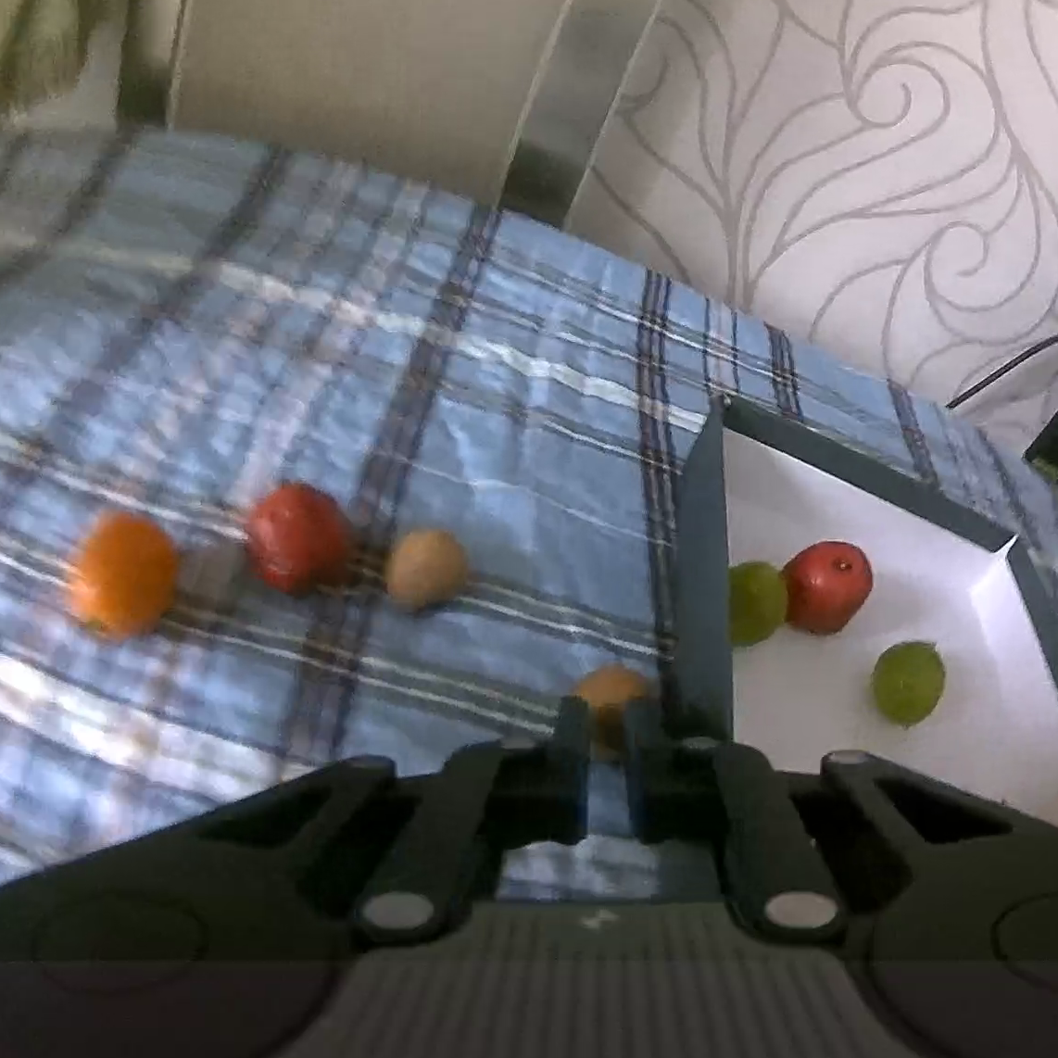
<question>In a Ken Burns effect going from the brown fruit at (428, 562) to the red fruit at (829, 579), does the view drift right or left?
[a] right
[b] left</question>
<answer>[a] right</answer>
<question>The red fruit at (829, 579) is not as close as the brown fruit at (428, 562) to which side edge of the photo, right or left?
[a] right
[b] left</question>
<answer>[b] left</answer>
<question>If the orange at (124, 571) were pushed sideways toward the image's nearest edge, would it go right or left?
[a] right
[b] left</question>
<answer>[b] left</answer>
